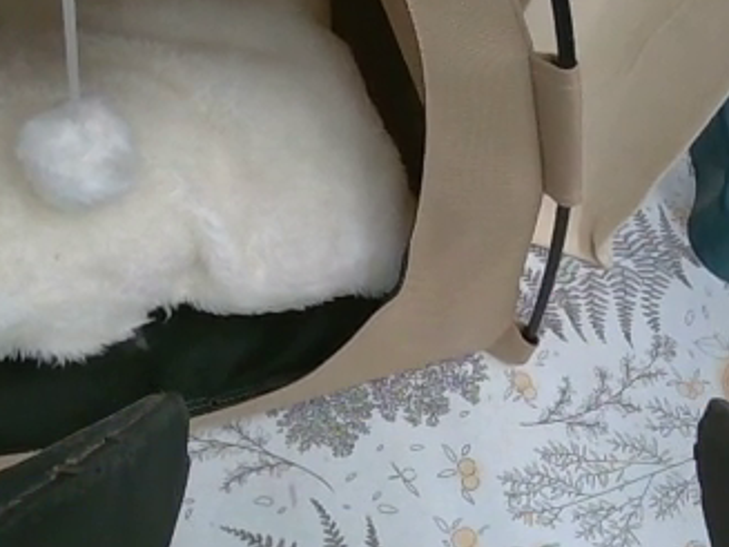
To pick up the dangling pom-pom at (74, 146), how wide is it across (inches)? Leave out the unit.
1.4
